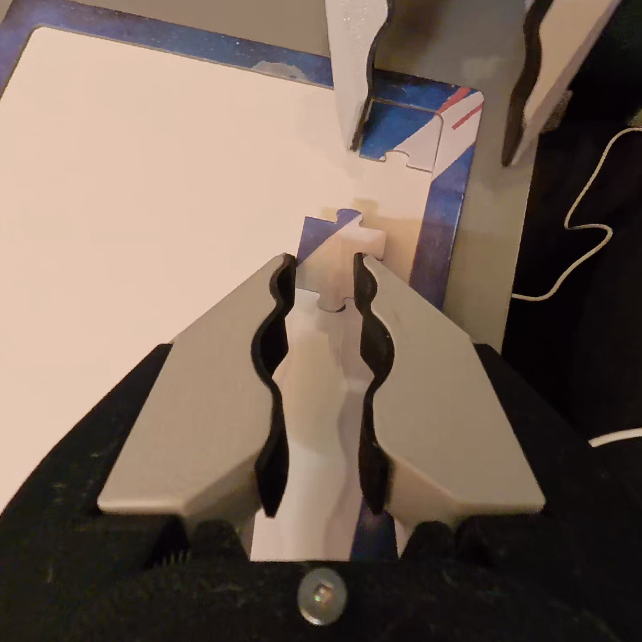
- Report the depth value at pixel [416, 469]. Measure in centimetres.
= 6.9
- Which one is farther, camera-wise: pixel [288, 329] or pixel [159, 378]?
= pixel [288, 329]
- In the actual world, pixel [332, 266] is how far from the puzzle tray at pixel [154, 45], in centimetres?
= 13.3
